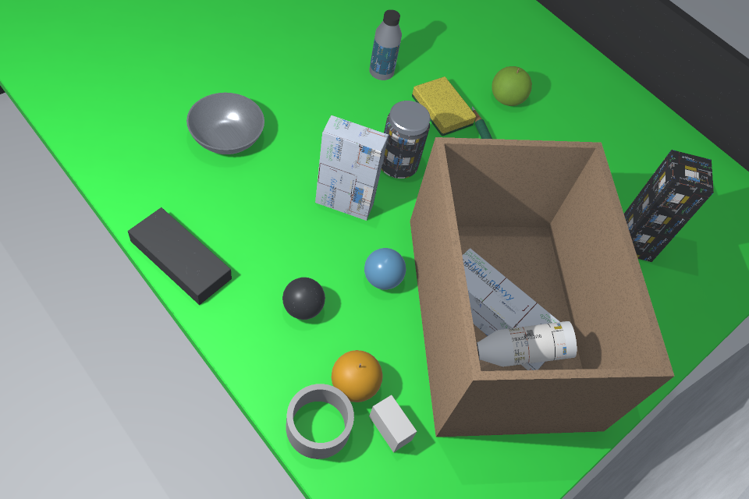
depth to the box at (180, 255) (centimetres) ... 110.0
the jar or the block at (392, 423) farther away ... jar
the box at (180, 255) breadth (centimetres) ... 7.2
